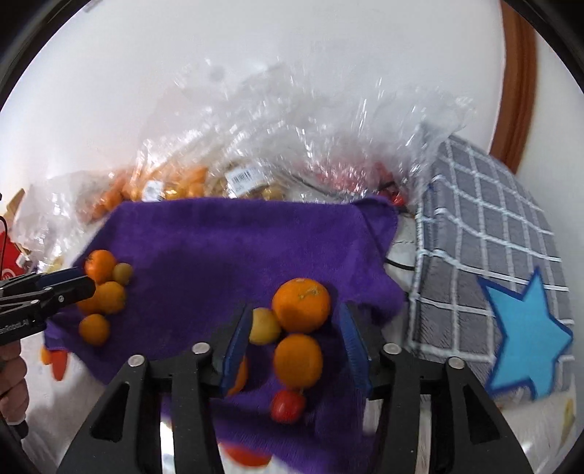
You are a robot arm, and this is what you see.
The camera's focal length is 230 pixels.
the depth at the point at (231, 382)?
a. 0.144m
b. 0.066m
b
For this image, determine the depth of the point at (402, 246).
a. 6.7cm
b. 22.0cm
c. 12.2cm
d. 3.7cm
b
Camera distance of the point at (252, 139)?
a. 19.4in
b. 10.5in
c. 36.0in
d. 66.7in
b
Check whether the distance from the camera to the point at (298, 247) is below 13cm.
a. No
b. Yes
a
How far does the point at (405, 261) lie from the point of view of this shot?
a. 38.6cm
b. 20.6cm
b
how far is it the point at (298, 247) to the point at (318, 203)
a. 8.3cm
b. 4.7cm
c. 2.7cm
b
